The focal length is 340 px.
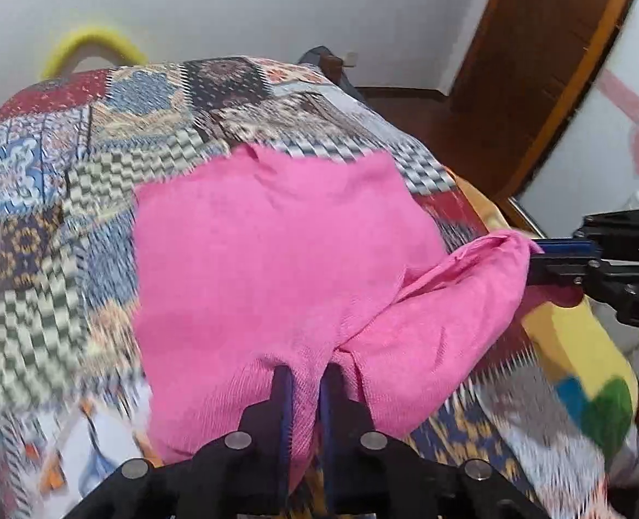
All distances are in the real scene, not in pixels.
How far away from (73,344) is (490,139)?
7.669ft

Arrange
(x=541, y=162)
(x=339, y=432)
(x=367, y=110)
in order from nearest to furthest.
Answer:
(x=339, y=432)
(x=367, y=110)
(x=541, y=162)

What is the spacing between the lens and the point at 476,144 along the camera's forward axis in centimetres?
190.6

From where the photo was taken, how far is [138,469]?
0.186 feet

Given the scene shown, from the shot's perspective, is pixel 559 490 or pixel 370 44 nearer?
pixel 559 490

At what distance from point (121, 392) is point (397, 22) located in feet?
6.771

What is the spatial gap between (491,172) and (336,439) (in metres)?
1.987

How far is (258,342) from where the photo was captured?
209 mm

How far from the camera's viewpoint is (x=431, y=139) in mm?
1767

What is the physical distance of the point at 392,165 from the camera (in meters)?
0.356

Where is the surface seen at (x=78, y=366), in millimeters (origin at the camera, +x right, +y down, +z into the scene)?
(-184, 78, 199)

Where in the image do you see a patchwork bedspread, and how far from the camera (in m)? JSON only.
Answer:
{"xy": [33, 245], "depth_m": 0.315}

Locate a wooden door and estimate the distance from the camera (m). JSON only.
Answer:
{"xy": [542, 48], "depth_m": 1.342}

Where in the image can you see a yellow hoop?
(96, 45)

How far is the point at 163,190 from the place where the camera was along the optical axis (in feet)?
0.947

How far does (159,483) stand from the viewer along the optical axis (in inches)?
2.27

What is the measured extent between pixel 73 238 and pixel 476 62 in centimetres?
237.9

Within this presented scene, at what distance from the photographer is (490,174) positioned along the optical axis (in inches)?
66.23

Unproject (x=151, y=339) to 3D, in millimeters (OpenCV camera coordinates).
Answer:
(-113, 52, 203)

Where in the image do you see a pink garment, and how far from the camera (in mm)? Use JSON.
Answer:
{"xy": [274, 245], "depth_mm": 256}

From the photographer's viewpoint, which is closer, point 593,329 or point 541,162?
point 593,329
